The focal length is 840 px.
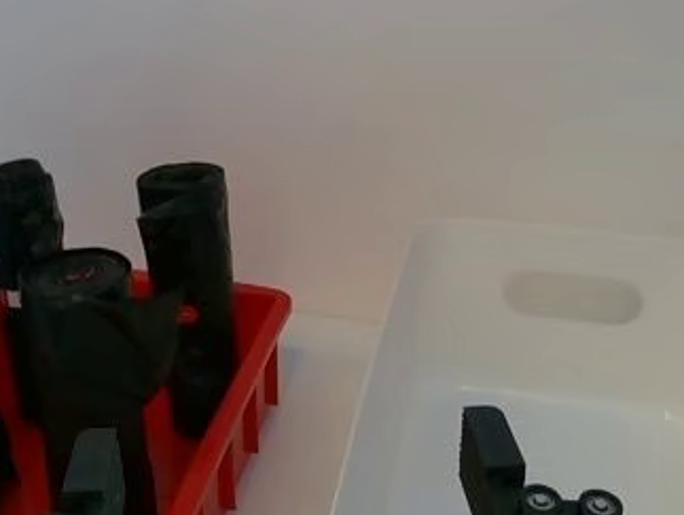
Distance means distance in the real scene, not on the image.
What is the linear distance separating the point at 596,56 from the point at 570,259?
4.83 inches

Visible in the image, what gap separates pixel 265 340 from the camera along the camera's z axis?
47.8 centimetres

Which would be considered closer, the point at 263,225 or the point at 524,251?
the point at 524,251

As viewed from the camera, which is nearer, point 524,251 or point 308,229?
point 524,251

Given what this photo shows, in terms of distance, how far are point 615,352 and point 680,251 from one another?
0.246 feet

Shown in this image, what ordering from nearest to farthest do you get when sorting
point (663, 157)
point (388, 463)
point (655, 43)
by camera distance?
1. point (388, 463)
2. point (655, 43)
3. point (663, 157)

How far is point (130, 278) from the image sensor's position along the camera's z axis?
344mm

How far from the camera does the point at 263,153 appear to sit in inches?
22.97

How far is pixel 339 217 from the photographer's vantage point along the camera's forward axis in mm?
596

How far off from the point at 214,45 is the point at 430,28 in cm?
14.5

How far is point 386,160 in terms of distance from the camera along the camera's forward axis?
0.566 meters

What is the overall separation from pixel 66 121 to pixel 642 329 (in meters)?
0.417

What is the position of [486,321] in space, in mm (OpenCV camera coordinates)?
(88, 38, 529)

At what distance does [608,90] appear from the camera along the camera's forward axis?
0.512m

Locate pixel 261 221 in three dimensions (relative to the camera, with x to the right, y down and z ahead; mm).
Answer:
(-60, -27, 611)

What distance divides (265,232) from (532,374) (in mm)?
210

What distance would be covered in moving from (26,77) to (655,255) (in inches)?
17.41

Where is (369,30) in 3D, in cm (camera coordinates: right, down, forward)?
(1.7, -14.5, 52.5)

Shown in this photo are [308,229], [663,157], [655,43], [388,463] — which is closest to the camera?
[388,463]

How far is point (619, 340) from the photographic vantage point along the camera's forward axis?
519 millimetres

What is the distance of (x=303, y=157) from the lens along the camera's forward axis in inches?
22.75

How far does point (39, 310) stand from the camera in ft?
1.066

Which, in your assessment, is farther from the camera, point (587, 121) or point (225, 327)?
point (587, 121)
